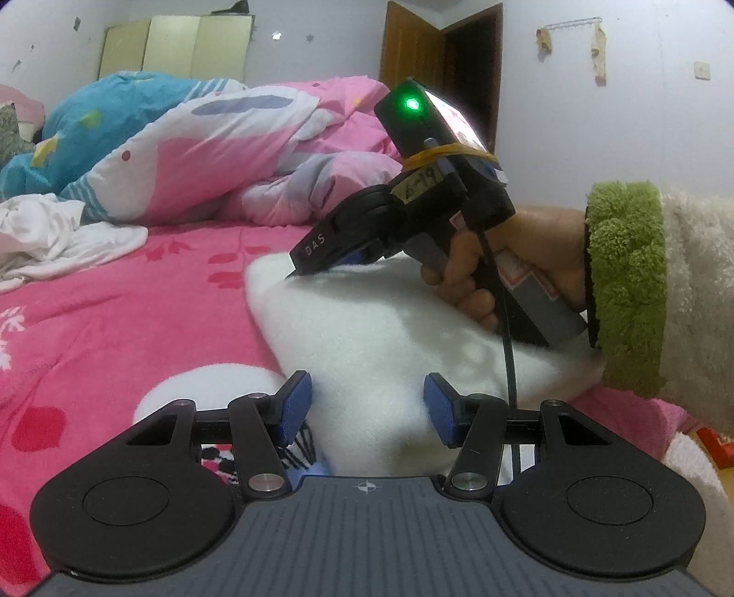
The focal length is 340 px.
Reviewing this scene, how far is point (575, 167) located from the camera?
1442 mm

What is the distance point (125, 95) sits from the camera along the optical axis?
524 millimetres

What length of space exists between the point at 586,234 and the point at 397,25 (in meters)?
2.622

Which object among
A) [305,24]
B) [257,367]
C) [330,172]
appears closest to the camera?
[257,367]

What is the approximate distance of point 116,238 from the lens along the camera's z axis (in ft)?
1.549

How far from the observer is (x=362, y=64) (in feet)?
7.246

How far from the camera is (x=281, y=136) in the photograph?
64.0 cm

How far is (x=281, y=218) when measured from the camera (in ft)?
2.129

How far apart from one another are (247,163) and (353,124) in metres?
0.370

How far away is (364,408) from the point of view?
0.137m

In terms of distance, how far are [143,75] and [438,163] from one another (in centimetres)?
91.8

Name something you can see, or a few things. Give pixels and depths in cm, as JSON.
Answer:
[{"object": "pink bed", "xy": [114, 321], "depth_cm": 25.1}, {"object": "white fleece garment", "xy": [394, 330], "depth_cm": 18.5}]

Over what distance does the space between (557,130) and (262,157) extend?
1.646m

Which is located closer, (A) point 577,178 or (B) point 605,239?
(B) point 605,239

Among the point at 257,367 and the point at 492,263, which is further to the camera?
the point at 257,367

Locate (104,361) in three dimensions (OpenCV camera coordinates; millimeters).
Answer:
(-195, 42, 196)

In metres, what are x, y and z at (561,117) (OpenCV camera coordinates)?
(1.035, -1.005, 1.451)

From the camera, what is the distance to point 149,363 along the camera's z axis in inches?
8.07
